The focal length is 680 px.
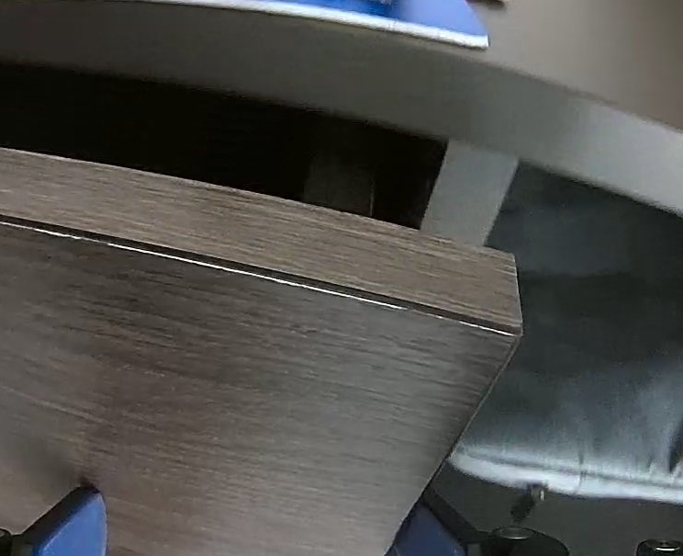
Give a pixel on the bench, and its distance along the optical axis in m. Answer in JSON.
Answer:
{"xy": [604, 72], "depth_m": 0.137}

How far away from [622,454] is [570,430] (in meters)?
0.032

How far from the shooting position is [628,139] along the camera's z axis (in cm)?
12.5

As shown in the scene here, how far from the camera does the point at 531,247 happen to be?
432 millimetres

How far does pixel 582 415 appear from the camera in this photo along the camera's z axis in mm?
343

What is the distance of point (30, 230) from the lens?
8.1 cm

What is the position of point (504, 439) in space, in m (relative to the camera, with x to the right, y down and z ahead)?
(0.084, 0.079, 0.333)

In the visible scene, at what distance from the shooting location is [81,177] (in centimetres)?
8.6

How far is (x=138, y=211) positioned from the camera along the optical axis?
84mm

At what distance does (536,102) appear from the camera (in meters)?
0.123

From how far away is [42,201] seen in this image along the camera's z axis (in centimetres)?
8.3

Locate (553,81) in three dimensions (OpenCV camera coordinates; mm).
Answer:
(41, -38, 123)
